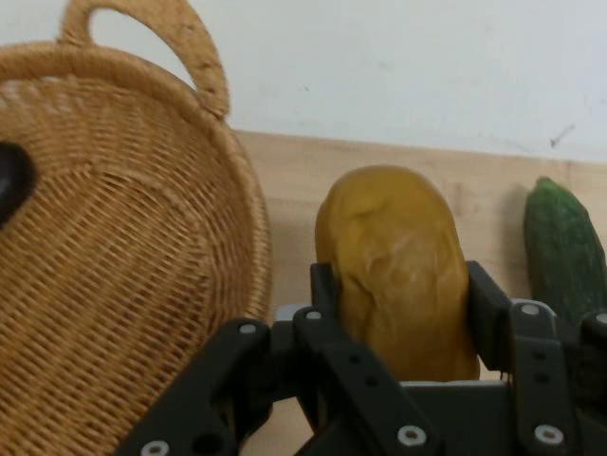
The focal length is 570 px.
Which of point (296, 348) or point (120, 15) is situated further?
point (120, 15)

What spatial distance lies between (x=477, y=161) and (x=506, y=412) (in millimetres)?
266

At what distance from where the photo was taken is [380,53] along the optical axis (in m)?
0.393

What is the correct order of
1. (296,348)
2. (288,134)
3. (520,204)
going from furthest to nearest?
(288,134) → (520,204) → (296,348)

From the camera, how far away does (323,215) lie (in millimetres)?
194

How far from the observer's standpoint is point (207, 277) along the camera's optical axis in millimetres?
336

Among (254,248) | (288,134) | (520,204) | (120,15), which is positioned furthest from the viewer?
(120,15)

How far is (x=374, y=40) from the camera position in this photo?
0.397 meters

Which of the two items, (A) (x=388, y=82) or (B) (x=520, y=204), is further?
(A) (x=388, y=82)

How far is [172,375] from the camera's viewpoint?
12.56 inches

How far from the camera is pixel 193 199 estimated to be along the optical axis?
1.148 feet

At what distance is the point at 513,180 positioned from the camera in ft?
1.139

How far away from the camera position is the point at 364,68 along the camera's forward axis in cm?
39.1

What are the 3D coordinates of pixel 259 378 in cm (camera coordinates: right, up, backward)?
(-1.1, -3.7, -14.0)

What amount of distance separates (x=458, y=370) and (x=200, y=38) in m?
0.190

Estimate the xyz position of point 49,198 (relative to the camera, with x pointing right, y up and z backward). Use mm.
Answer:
(-159, 18, -362)

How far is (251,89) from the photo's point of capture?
0.395m

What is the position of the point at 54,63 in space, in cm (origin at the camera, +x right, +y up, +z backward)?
(-13.9, 9.1, -32.3)

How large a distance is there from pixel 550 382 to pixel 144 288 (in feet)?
0.883

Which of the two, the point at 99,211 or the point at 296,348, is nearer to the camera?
the point at 296,348

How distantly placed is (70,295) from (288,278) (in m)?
0.129

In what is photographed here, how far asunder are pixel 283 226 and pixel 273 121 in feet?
0.262

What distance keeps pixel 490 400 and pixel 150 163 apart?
29.0cm
